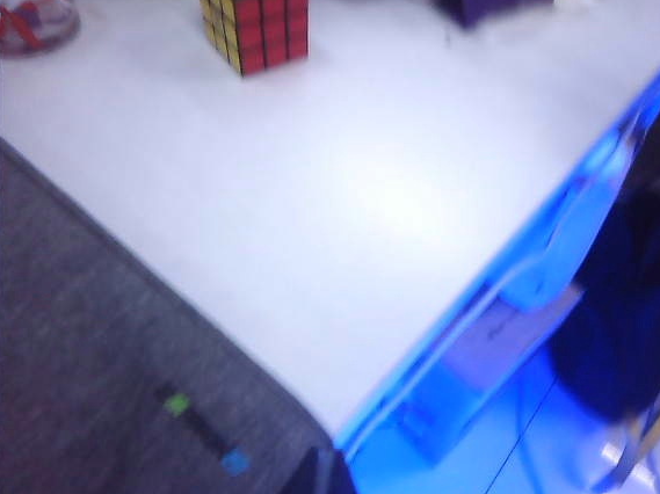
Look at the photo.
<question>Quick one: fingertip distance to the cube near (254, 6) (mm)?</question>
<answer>333 millimetres</answer>
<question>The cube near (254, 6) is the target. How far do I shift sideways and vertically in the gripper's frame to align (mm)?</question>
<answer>left 75 millimetres; up 48 millimetres</answer>
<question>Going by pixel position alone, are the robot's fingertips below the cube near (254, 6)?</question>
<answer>yes</answer>
